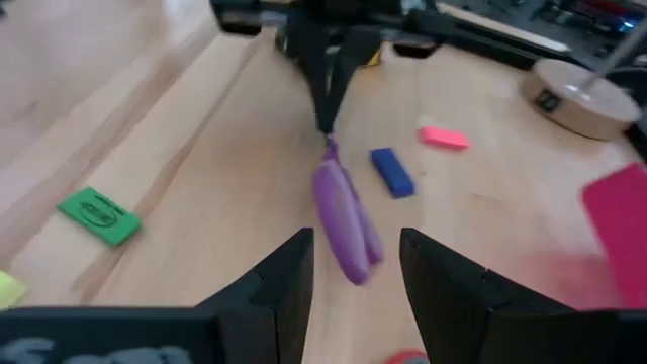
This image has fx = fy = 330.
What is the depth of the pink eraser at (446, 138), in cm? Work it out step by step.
Real span: about 5.3 cm
Opposite edges: (419, 133), (470, 143)
Span in the image = sqrt((470 - 419)^2 + (143 - 133)^2) = 52 px
Distance = focal length * real span / span in the image = 330 * 5.3 / 52 = 33.6 cm
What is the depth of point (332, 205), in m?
0.191
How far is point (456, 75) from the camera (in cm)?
43.8
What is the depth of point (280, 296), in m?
0.062
